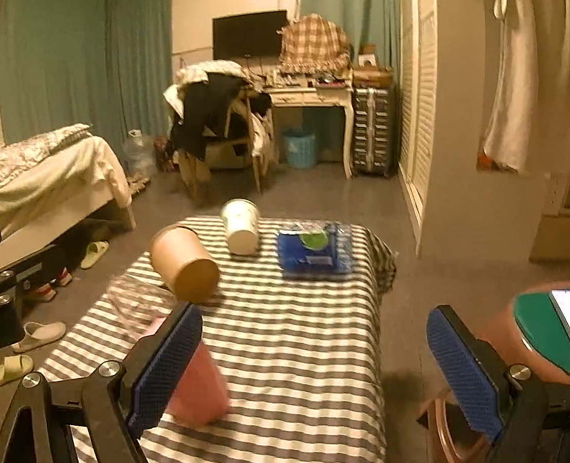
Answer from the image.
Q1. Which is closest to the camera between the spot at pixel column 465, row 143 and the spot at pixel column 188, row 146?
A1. The spot at pixel column 465, row 143.

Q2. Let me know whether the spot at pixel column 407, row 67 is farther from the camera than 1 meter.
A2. Yes.

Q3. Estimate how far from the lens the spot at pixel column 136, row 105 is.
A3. 3.20 meters.

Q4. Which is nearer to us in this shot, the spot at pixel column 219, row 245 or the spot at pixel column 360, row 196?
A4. The spot at pixel column 219, row 245.

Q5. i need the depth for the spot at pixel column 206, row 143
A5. 1.92 meters.

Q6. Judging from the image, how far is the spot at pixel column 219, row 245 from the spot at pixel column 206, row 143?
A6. 1.53 meters.

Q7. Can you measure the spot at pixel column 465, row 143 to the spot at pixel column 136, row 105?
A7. 3.49 meters.

